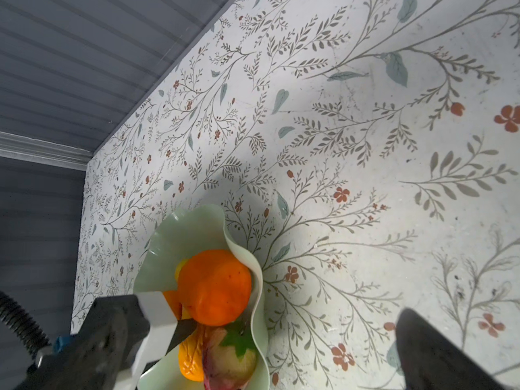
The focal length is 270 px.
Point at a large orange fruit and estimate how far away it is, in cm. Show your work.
Location: (215, 278)
Opposite edges: (188, 261), (240, 313)
Size in pixels = √((240 - 188)² + (313 - 261)²) = 74 px
Real size ≈ 7.1 cm
Depth = focal length × real size / size in pixels = 270 × 7.1 / 74 = 25.9 cm
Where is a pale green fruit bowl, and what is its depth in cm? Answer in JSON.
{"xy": [193, 231], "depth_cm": 33.2}
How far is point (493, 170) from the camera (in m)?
0.180
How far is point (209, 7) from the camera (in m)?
0.486
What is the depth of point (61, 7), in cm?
44.7
